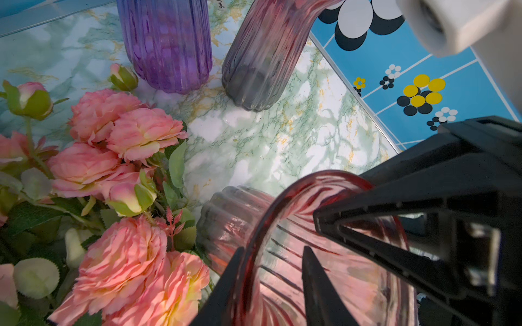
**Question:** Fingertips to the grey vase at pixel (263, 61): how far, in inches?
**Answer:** Approx. 8.2 in

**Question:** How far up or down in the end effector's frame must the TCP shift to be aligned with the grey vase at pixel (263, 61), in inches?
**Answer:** Up by 3.2 in

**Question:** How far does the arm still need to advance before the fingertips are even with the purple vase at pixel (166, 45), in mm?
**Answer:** Approx. 174 mm

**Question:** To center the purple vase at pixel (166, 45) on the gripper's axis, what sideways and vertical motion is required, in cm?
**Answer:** Left by 11.7 cm, then up by 9.7 cm

